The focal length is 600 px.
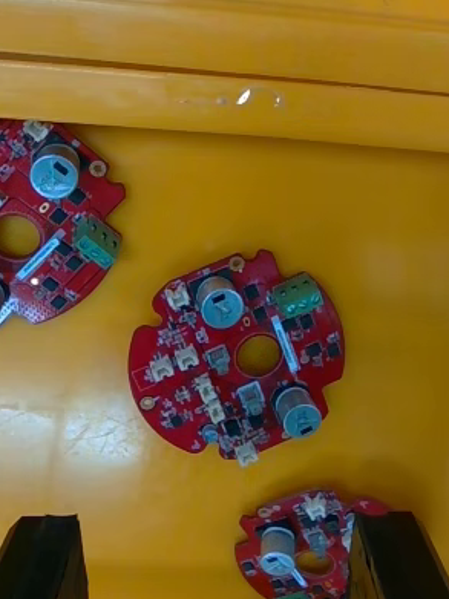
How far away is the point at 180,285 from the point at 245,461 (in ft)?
0.281

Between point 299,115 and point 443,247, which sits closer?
point 299,115

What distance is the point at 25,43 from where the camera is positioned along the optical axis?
5.83 inches

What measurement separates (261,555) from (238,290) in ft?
0.472

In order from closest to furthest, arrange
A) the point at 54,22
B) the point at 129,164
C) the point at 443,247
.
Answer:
the point at 54,22 < the point at 129,164 < the point at 443,247

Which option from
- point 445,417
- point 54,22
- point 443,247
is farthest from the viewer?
point 445,417

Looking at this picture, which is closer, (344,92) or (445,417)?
(344,92)

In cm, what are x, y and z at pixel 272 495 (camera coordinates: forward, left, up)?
(29.9, -2.3, -9.4)

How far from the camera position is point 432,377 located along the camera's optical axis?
0.274 metres

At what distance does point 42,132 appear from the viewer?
203 mm

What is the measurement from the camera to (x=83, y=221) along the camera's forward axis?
0.227m

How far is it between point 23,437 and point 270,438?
0.366ft

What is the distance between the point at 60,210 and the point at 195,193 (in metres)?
0.051

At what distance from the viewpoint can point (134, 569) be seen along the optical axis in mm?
317

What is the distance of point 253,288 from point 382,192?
63 millimetres

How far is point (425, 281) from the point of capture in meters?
0.252

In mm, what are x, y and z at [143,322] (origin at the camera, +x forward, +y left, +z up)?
(254, 34, -9)

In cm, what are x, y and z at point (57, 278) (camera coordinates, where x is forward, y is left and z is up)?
(24.1, 6.7, 0.9)

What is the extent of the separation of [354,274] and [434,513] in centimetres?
14.2

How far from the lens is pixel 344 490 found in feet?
0.984

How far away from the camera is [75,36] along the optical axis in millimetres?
147

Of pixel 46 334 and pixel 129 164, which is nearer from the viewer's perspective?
pixel 129 164

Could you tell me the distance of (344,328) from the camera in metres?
0.260
